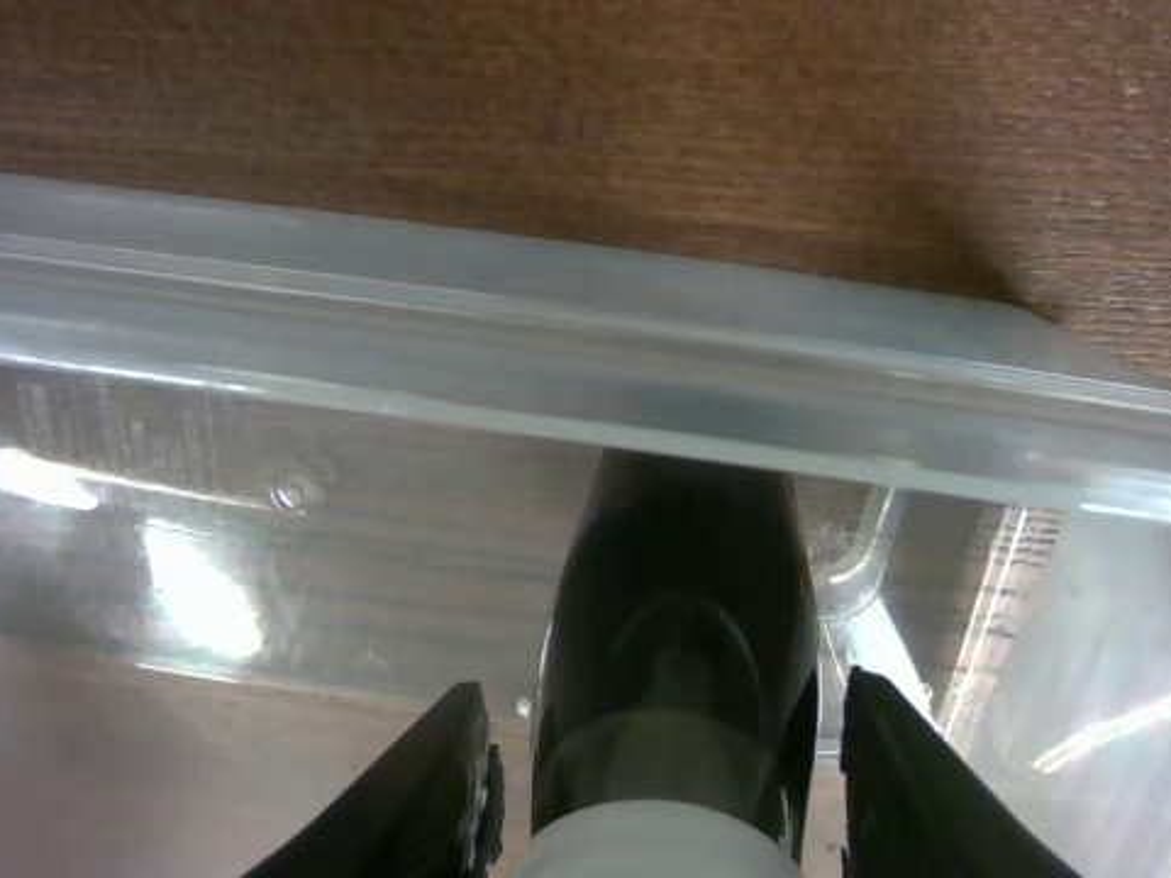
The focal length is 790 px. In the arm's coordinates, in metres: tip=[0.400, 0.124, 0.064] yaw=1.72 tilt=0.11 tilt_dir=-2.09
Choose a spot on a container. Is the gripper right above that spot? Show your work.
Container: pixel (242, 418)
Going straight down, the gripper lands at: (666, 481)
Error right in the image ≈ -0.089 m
Error up in the image ≈ 0.010 m
Image right, in the arm's axes = (cos(yaw), sin(yaw)) = (cos(1.72), sin(1.72)) = (-0.149, 0.989)
Image up, in the arm's axes = (-sin(yaw), cos(yaw)) = (-0.989, -0.149)
Move = error right * image right + error up * image up = -0.089 * (-0.149, 0.989) + 0.010 * (-0.989, -0.149) = (0.003, -0.090) m
Goal = tip + move = (0.400, 0.124) + (0.003, -0.090) = (0.403, 0.034) m
Length of the move = sqrt(0.003^2 + (-0.090)^2) = 0.090 m
Lined up (within 0.02 m)? 0.090 >= 0.02, so no
